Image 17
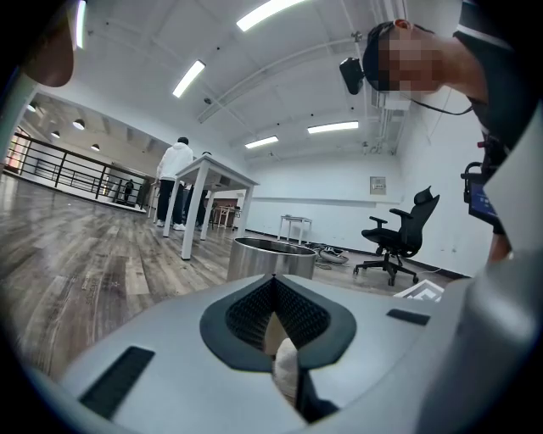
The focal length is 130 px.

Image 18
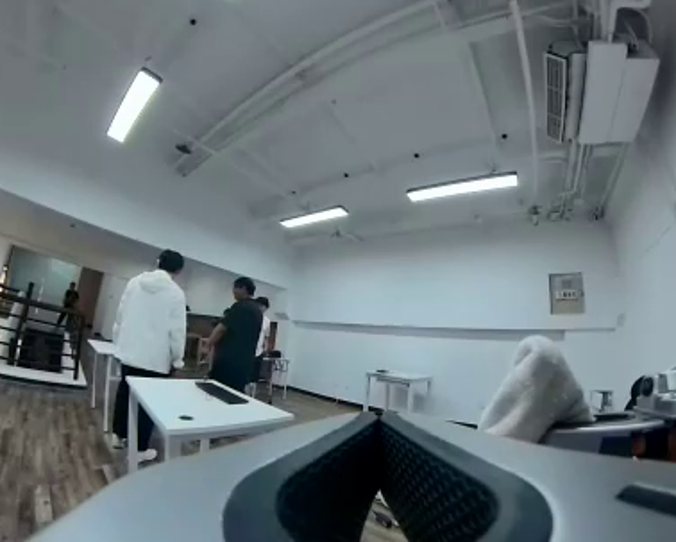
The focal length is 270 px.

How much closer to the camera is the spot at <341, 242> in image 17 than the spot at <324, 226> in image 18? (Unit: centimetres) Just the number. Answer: 167
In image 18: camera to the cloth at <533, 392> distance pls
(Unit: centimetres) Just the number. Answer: 14
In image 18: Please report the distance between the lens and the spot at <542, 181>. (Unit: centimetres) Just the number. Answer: 276
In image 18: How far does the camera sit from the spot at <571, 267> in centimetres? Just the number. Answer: 290
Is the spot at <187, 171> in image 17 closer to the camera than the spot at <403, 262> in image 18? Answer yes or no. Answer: yes
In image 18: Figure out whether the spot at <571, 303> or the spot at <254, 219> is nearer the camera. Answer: spot at <571, 303>
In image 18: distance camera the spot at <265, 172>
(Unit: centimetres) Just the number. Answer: 406
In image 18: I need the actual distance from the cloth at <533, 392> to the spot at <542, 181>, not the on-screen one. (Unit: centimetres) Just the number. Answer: 378
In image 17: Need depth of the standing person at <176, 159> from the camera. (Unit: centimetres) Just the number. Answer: 178
